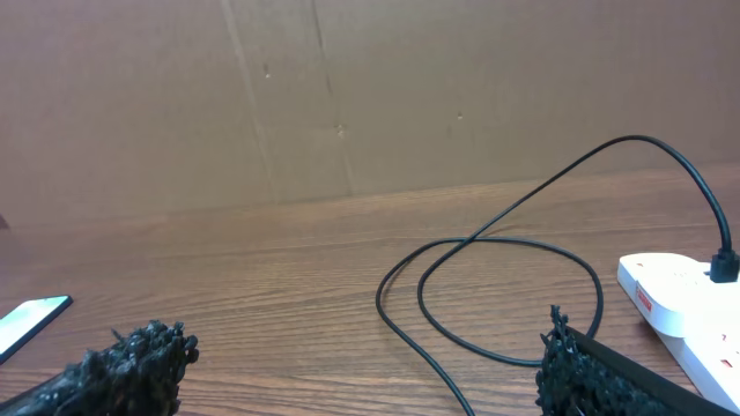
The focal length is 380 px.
Input: Looking at this photo, what's the depth of the connector? Round it.
Output: Around 25 cm
Input: Should the TCP slide left or right to align with the connector?
Output: Right
